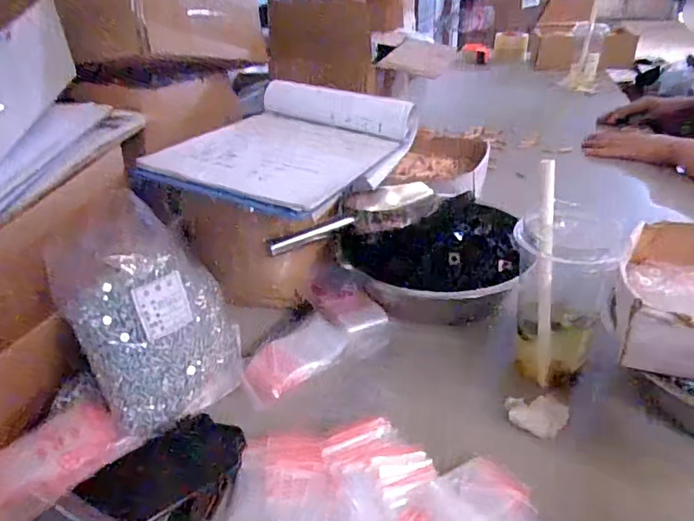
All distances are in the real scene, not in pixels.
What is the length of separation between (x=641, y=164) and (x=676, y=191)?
0.08m

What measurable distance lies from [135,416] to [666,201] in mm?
884

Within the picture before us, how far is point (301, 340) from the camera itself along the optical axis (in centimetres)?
56.4

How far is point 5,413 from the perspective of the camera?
0.44 metres

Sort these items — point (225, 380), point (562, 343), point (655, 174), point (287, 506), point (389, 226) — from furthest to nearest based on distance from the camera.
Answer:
1. point (655, 174)
2. point (389, 226)
3. point (225, 380)
4. point (562, 343)
5. point (287, 506)

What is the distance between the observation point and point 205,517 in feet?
1.30

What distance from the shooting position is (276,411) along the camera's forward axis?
0.48 meters

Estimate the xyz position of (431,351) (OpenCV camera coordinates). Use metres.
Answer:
(0.090, 0.097, 0.554)

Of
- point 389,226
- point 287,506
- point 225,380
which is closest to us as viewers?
point 287,506

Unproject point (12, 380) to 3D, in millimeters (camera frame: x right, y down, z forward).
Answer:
(-284, 102, 442)

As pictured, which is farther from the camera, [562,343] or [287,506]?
[562,343]

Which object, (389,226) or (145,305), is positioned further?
(389,226)

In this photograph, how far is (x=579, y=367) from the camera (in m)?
0.48

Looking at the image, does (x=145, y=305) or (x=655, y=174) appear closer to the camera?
(x=145, y=305)

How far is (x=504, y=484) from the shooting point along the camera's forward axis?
0.41m

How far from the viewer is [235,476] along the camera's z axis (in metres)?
0.43

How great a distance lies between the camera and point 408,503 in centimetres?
40.1

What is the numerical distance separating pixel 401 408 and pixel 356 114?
407 mm

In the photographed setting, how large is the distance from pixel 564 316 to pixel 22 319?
1.575ft

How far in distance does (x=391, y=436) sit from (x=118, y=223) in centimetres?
32.8

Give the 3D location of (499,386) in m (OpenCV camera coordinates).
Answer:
(0.150, 0.123, 0.511)

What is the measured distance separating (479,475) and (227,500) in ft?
0.67

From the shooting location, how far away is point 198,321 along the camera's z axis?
1.596 feet
